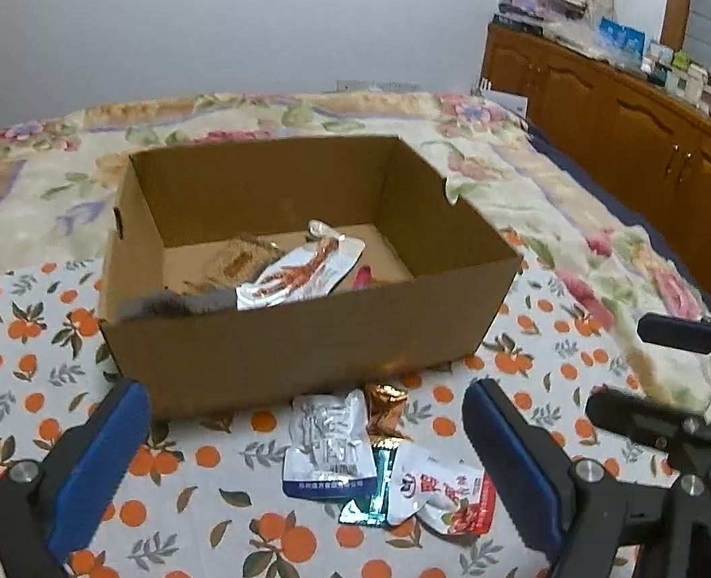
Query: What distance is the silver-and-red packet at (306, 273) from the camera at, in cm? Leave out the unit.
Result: 42.4
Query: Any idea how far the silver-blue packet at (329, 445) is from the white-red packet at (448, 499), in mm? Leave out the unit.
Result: 97
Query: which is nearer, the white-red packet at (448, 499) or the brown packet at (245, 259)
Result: white-red packet
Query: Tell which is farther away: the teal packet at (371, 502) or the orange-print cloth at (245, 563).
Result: teal packet
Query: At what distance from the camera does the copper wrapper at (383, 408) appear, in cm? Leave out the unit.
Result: 32.8
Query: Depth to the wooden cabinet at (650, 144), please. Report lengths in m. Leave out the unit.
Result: 1.105
